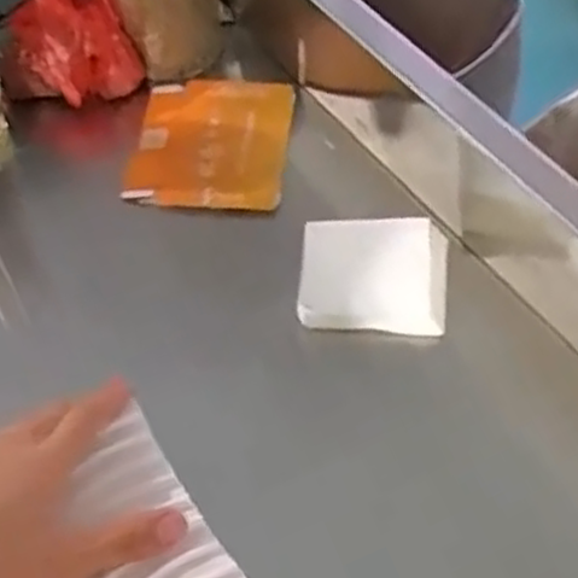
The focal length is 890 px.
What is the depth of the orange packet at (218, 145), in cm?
75.1
